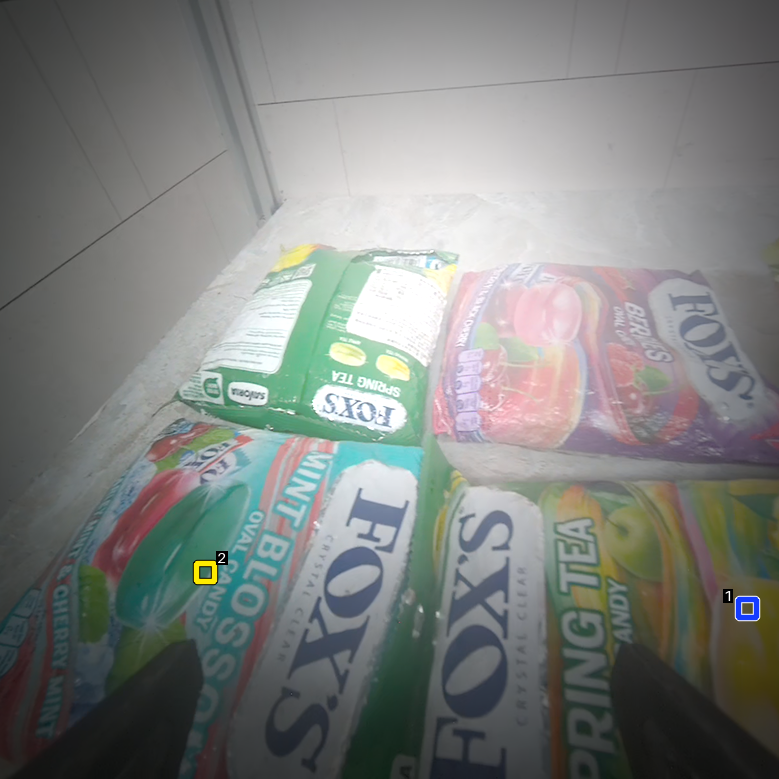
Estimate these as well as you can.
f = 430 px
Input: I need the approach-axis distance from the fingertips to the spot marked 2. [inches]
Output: 1.8
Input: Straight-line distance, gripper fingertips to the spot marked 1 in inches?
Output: 3.7
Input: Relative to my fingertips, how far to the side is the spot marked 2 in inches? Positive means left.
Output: 2.5
